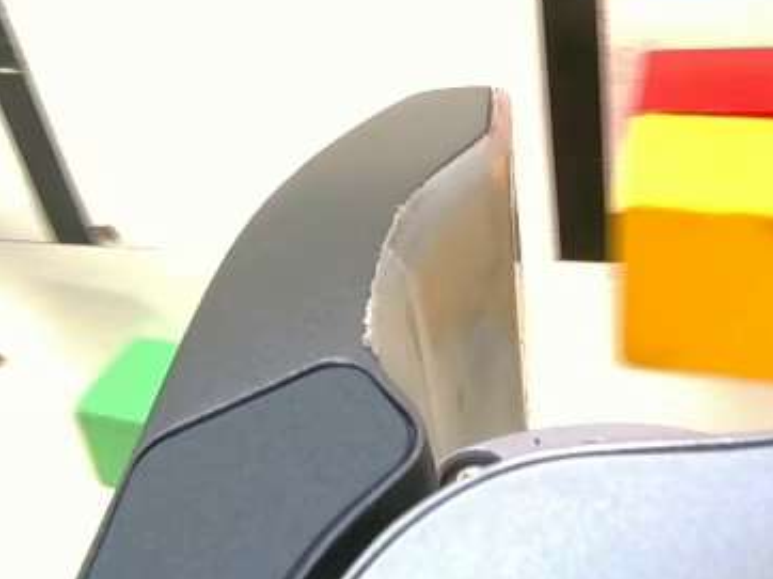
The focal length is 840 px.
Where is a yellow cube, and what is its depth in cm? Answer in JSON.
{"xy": [729, 199], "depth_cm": 16.3}
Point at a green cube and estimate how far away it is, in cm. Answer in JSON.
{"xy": [112, 409], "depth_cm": 29.0}
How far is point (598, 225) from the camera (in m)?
0.25
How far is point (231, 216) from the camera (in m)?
0.28
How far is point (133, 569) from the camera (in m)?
0.06
